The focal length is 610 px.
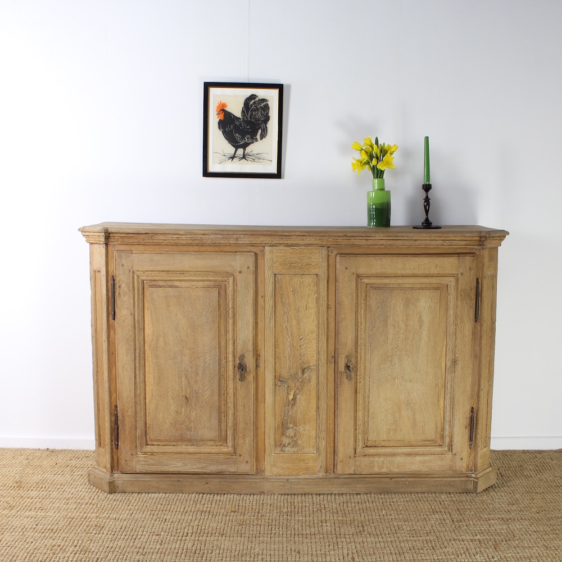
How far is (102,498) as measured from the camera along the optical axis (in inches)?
98.3

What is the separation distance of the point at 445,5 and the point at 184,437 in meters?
2.25

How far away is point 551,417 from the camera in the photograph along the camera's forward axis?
3016mm

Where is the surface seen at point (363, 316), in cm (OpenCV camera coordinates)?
(34, 14, 248)

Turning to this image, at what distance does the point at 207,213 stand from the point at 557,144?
1.68 meters

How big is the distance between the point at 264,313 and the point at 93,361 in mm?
749

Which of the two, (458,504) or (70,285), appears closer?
(458,504)

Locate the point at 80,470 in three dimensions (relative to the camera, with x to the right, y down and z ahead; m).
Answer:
(-0.91, 0.86, 2.76)

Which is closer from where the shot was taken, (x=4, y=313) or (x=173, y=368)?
(x=173, y=368)

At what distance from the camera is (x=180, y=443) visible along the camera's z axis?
8.25 feet

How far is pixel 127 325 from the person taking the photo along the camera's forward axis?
2.47 meters

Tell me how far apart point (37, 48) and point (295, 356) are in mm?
1834

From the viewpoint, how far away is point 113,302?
8.09ft

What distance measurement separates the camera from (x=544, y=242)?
9.59 feet

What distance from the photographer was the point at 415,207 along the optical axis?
113 inches

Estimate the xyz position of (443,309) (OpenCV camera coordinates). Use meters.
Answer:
(0.66, 0.12, 2.49)

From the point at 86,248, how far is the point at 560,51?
2398mm

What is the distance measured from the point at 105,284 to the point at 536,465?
2115mm

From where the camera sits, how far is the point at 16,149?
9.32ft

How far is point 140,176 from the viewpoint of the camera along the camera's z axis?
2840 mm
